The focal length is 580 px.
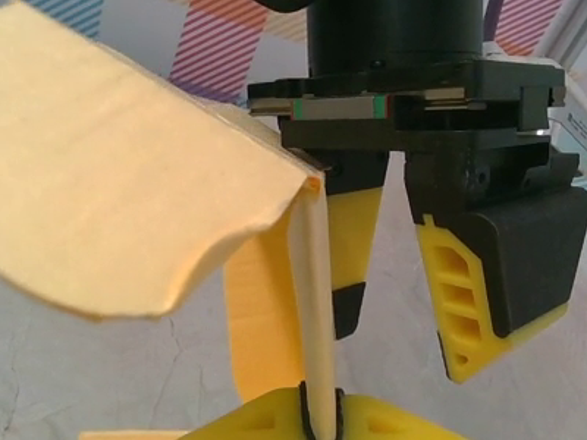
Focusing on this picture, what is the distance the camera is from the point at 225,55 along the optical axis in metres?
0.686

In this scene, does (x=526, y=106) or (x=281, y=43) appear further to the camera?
(x=281, y=43)

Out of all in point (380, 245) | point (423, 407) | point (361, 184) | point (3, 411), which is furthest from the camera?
point (380, 245)

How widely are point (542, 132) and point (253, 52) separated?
573 millimetres

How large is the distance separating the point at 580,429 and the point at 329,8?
40.1 centimetres

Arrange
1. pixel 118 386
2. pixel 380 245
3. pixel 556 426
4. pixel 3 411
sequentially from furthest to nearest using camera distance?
pixel 380 245
pixel 556 426
pixel 118 386
pixel 3 411

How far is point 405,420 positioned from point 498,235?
7.4cm

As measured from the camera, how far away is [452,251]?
15.6 cm

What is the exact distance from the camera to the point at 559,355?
49.8cm

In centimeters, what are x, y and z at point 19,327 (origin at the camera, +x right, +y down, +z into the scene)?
(-15.3, 6.0, 32.9)

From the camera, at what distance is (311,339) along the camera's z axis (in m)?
0.076

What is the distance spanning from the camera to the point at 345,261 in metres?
0.224

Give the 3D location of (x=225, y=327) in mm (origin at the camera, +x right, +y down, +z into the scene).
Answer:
(-45, 71, 385)

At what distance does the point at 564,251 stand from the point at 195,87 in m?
0.602

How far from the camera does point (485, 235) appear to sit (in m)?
0.143

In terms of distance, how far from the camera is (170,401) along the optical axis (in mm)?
327

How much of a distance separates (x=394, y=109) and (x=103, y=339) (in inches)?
10.14

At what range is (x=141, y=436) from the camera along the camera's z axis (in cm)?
22.1

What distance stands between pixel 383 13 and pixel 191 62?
55.9 cm

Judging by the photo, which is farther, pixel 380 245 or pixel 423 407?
pixel 380 245

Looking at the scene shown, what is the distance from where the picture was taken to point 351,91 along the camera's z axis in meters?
0.164

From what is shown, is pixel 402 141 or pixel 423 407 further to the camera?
pixel 423 407

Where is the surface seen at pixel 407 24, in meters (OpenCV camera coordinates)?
(0.032, -0.055, 0.160)
